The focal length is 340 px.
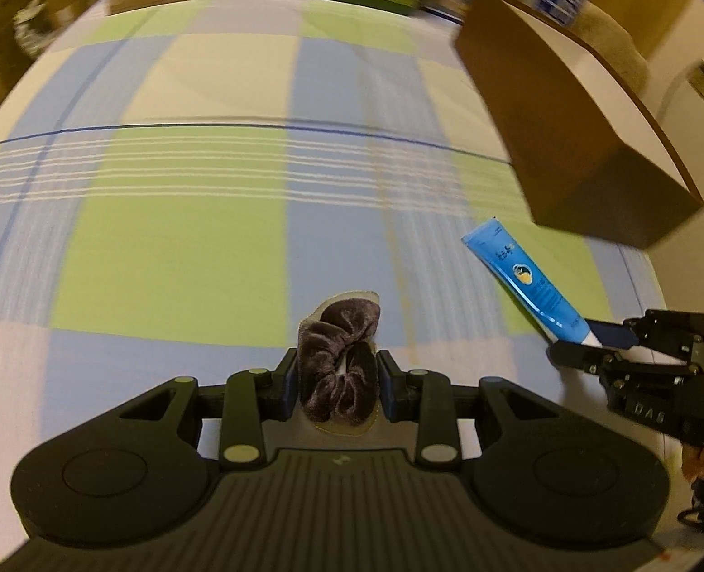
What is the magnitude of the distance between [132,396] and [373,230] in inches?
7.00

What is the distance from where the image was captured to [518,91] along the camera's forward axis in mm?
278

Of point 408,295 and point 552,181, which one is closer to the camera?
point 408,295

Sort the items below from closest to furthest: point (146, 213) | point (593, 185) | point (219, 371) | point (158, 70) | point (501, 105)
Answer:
1. point (219, 371)
2. point (146, 213)
3. point (593, 185)
4. point (158, 70)
5. point (501, 105)

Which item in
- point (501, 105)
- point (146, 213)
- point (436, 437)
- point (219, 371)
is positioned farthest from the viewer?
point (501, 105)

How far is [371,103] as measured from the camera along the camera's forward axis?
0.282 meters

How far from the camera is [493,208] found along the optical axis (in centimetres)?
26.5

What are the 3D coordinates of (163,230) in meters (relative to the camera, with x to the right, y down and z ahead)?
(-0.117, -0.034, 0.185)

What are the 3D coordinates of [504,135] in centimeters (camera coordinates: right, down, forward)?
(16.4, -15.9, 31.0)

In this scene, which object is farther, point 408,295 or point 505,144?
point 505,144

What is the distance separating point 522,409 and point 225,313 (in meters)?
0.151

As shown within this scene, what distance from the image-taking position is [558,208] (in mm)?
248

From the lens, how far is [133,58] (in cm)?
24.1

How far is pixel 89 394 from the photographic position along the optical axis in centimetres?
13.4

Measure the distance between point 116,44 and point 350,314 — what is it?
416mm

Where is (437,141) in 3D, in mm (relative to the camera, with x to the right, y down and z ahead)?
(79, -131, 282)

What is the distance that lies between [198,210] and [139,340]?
90 millimetres

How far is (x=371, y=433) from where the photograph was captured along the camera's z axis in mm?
162

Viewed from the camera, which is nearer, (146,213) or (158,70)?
(146,213)

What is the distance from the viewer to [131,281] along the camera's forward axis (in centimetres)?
16.7

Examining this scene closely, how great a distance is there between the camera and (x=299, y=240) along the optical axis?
0.677 feet

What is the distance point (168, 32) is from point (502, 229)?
421 millimetres

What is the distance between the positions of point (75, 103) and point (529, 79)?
1.460 ft
